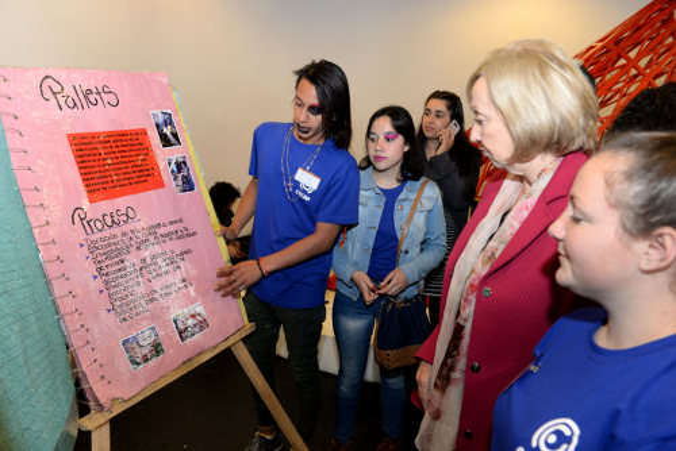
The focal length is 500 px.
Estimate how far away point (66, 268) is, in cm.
126.2
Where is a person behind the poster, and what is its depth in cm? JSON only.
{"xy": [448, 174], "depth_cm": 236.4}
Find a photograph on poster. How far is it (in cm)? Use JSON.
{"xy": [142, 347], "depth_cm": 140.4}
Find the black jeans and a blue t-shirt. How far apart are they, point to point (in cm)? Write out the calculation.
Black jeans: at (298, 355), depth ≈ 197.7 cm
Blue t-shirt: at (298, 212), depth ≈ 188.2 cm
Gap across the image ≈ 56.8 cm
Depth gap = 197.7 - 188.2 = 9.5 cm
Straight-line distance = sqrt(gap across the image^2 + depth gap^2) = sqrt(56.8^2 + 9.5^2) = 57.6 cm
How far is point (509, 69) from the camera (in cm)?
122.4
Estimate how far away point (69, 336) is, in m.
1.256
